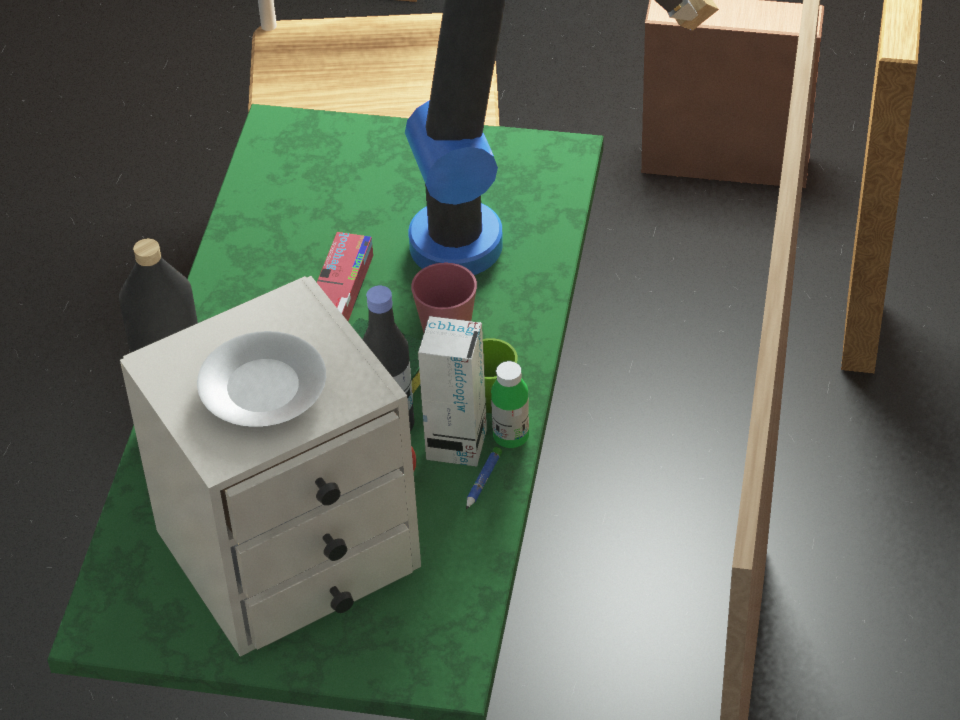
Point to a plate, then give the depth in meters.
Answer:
(261, 378), 2.534 meters

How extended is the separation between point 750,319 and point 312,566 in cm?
183.2

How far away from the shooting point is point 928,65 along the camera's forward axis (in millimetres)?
4747

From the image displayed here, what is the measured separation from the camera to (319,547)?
2585 millimetres

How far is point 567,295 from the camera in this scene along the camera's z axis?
9.975ft

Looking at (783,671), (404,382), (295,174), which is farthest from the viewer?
(783,671)

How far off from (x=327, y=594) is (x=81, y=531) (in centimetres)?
141.9

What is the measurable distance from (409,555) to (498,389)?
247mm

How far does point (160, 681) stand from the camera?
2.66 meters

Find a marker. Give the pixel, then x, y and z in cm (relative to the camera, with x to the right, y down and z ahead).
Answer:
(483, 476), at (0.4, 14.4, 281.6)

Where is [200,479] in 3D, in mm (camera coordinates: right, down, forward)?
(-300, 128, 2451)

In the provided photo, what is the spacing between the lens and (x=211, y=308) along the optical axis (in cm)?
304.5

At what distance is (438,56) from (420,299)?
32.1 centimetres

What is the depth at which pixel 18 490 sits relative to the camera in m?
4.04

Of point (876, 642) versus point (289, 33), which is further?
point (289, 33)

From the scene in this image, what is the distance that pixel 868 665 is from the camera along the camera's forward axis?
3.73 metres

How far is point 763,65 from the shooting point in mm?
4294

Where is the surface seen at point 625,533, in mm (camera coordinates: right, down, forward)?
(250, 299, 3931)

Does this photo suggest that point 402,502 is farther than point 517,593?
No
